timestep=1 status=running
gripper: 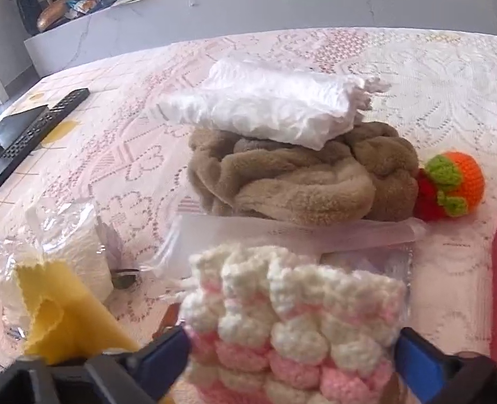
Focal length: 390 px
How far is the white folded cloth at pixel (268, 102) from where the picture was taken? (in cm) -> 21.2 cm
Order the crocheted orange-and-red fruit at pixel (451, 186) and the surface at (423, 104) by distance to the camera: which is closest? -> the crocheted orange-and-red fruit at pixel (451, 186)
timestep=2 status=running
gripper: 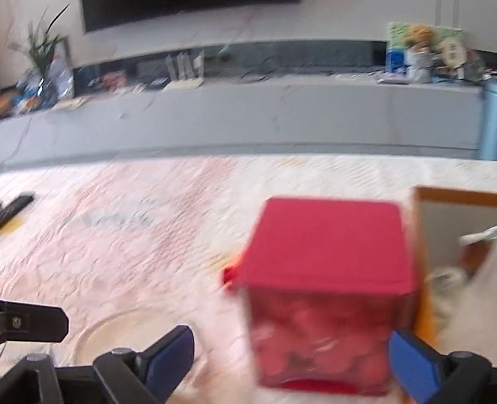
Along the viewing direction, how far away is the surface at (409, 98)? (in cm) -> 167.6 cm
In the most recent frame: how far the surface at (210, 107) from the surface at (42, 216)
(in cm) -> 136.0 cm
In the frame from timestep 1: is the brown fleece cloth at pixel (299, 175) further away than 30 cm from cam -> no
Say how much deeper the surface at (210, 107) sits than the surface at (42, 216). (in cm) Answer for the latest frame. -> 126.0 cm
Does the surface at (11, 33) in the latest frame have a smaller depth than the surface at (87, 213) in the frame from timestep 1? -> no
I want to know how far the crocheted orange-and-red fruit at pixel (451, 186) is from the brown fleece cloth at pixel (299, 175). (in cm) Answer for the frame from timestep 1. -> 9.6 cm
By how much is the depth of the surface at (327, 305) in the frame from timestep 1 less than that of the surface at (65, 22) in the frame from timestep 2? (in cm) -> 188.2 cm
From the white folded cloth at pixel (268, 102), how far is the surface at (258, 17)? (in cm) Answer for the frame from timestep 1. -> 164.4 cm
